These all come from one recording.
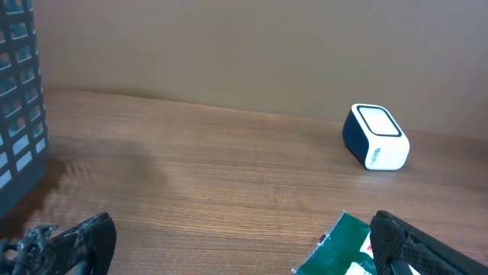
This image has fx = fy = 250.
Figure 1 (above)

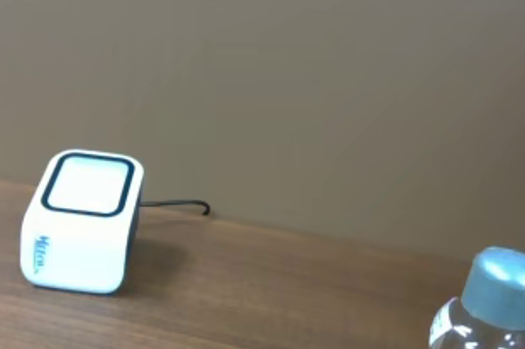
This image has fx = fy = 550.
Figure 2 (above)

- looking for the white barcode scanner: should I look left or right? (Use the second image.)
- Left.
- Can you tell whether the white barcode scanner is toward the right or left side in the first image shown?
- Right.
